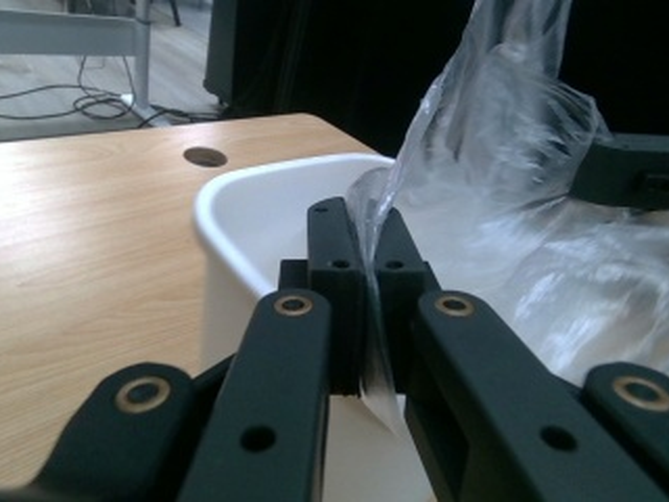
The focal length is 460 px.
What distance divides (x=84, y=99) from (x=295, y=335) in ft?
7.340

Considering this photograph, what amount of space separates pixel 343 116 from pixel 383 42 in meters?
0.294

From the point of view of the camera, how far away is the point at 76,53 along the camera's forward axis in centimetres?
165.6

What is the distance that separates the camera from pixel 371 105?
1.448 metres

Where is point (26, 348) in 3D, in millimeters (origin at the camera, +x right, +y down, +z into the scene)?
(-182, 58, 261)

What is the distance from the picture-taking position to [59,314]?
28.7cm

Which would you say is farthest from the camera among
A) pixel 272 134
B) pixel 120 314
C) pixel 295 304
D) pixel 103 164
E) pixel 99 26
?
pixel 99 26

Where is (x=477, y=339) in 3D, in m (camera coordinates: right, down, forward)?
(0.021, 0.013, 0.069)

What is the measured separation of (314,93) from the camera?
5.176 feet

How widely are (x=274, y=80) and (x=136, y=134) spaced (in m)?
1.269

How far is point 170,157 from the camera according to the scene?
48.9 cm

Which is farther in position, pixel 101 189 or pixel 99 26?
pixel 99 26

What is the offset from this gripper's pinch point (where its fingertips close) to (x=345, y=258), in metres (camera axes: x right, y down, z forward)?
(0.001, 0.006, -0.018)

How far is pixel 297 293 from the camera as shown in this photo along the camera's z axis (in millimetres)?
81

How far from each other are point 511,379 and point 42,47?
6.533 feet

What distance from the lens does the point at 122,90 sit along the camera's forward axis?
2040mm

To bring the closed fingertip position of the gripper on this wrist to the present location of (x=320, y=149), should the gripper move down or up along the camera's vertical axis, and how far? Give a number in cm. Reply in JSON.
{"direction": "up", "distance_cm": 13.2}

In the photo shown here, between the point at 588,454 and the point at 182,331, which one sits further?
the point at 182,331

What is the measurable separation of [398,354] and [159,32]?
3.455 metres

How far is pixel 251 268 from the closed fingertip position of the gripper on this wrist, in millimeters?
33

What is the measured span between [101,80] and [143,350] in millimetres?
2212

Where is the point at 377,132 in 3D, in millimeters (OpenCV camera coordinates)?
(136, -378, 1456)

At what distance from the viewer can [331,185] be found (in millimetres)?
212

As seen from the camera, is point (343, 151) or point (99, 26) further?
point (99, 26)

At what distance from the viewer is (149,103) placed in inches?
79.91

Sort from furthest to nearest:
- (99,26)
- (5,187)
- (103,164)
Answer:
(99,26), (103,164), (5,187)

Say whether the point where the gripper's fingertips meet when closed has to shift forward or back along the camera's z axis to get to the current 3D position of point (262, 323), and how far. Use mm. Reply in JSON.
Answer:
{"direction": "back", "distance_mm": 35}
